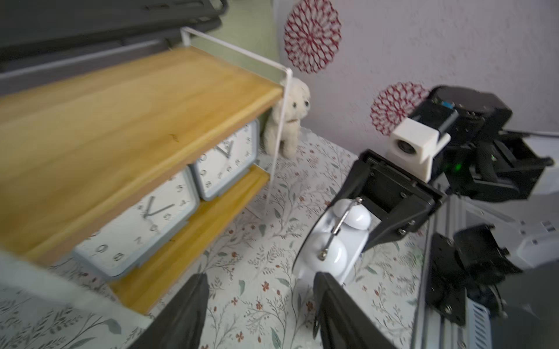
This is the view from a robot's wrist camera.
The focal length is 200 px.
The spot at column 36, row 131 further away than the spot at column 477, row 40? True or false?
=> False.
How far into the scene is the spot at column 408, row 85, counting from the camera? Roughly is fine.
=> 0.57 m.
Where along the depth axis is the spot at column 159, row 105, counting from the camera? Roughly is fine.
=> 0.20 m.
Farther one, the spot at column 212, row 204 or the spot at column 471, row 208?
=> The spot at column 471, row 208.
Give me the range from the camera to the spot at column 394, row 77. Roughly is fine.
=> 0.58 m.
Could you tell me how far apart the spot at column 471, row 208 and the spot at column 36, row 131 really are? Roughly is fine.
=> 0.95 m.
How far is the spot at column 212, row 204 to the spot at column 408, row 85? Roughly is fine.
=> 0.63 m.
